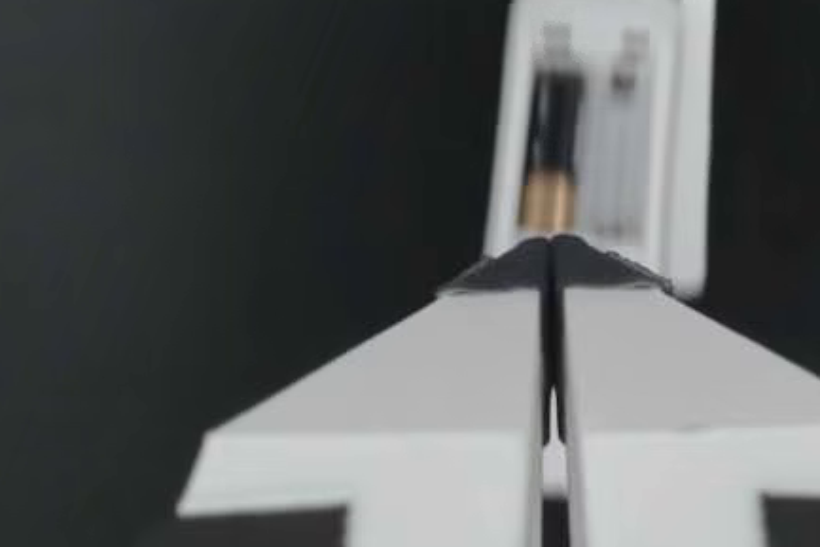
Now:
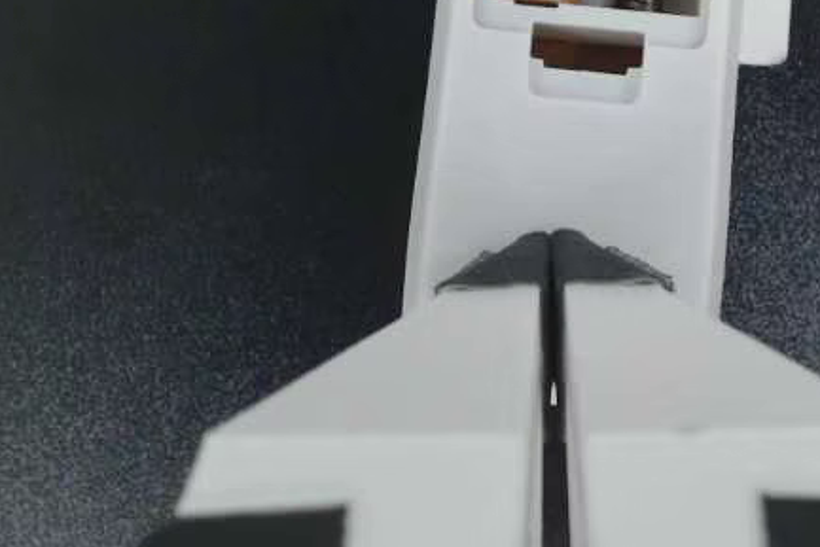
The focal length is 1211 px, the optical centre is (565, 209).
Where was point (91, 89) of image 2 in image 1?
[267, 309]
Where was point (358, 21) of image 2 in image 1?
[436, 266]
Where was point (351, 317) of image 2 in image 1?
hidden
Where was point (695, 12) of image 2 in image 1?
[640, 242]
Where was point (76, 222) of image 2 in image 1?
[250, 391]
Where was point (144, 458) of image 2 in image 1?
out of view
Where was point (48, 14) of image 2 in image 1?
[244, 264]
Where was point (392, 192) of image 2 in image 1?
hidden
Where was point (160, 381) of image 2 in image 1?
hidden
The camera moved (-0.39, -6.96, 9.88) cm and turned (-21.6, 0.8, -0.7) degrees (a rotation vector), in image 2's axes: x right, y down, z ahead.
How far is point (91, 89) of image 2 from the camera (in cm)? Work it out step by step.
In image 1: (267, 309)
Lens distortion: small
With the camera's turn undone = (267, 309) rotated by (21.6, -0.8, 0.7) degrees = (237, -163)
Parallax in y = -163 - 89 = -252 px
Pixels from centre = -163 - 209 = -372 px
Depth = (focal length * move down - pixels from centre * move ahead) / parallax = (1211 * (-6.96) - (-372) * 9.88) / (-252) = (-8428.56 - (-3675.36)) / (-252) = -4753.2 / (-252) = 18.9 cm
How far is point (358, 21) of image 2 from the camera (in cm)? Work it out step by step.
In image 1: (436, 266)
Lens distortion: small
With the camera's turn undone = (436, 266) rotated by (21.6, -0.8, 0.7) degrees = (413, -208)
Parallax in y = -208 - 21 = -229 px
Pixels from centre = -208 - 209 = -417 px
Depth = (focal length * move down - pixels from centre * move ahead) / parallax = (1211 * (-6.96) - (-417) * 9.88) / (-229) = (-8428.56 - (-4119.96)) / (-229) = -4308.6 / (-229) = 18.8 cm
